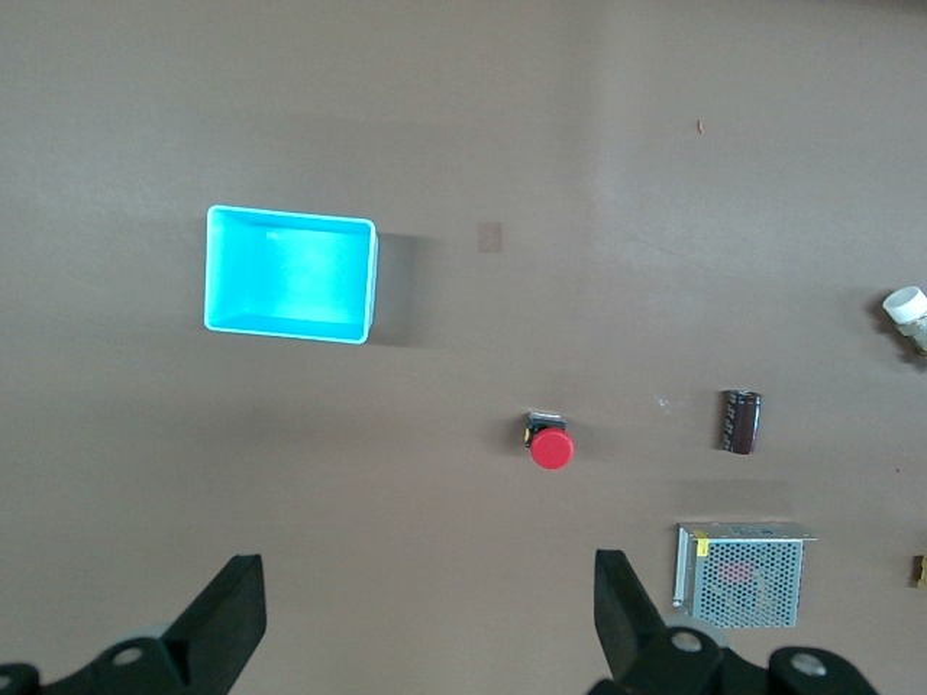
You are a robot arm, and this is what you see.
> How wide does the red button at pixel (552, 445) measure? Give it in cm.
4.0 cm.
